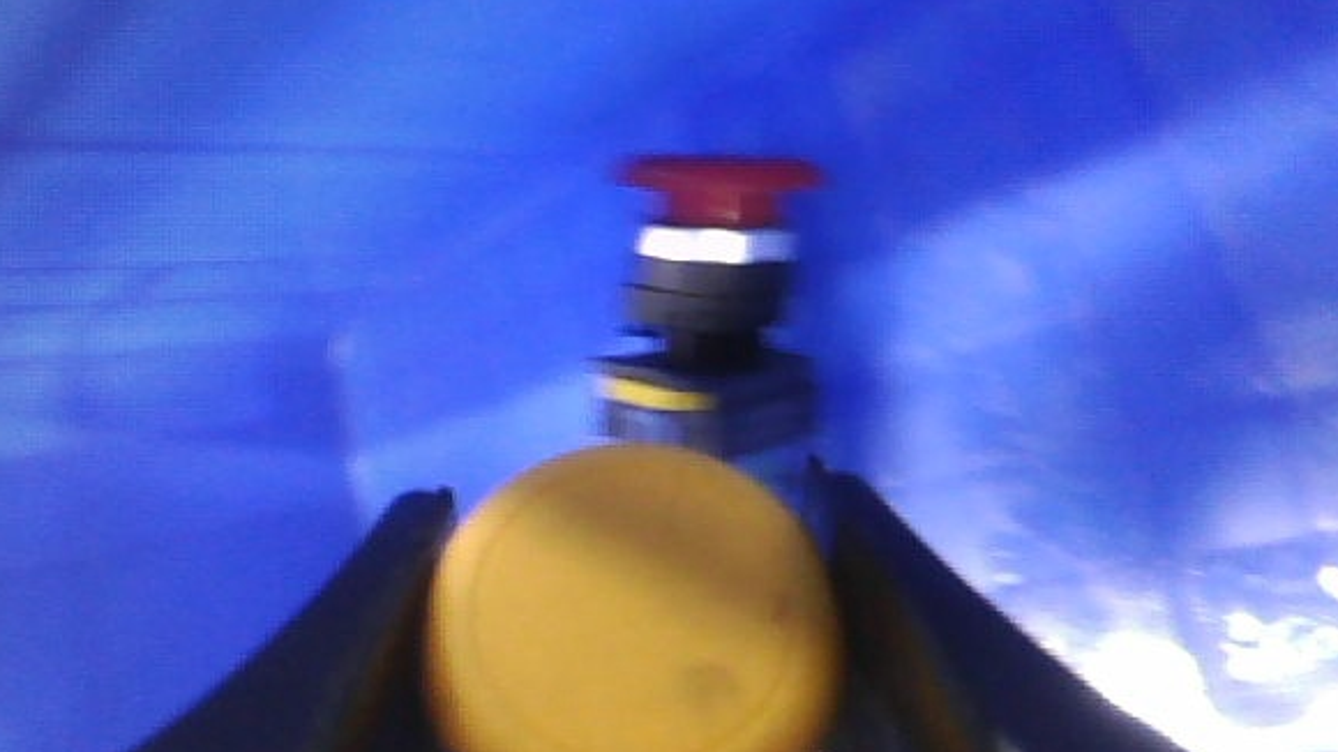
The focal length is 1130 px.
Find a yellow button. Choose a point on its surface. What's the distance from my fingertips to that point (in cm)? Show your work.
Where the fingertips would meet: pixel (638, 568), depth ≈ 11.7 cm
Yellow button: pixel (633, 647), depth ≈ 9.5 cm
Ahead = object depth - fingertip depth = 9.5 - 11.7 = -2.2 cm
Right of the fingertips ≈ -0.1 cm
Down from the fingertips ≈ 0.1 cm
Distance = √(ahead² + right² + down²) = √((-2.2)² + (-0.1)² + 0.1²) = 2.2 cm
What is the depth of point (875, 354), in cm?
21.6
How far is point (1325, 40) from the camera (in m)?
0.163
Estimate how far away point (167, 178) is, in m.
0.207
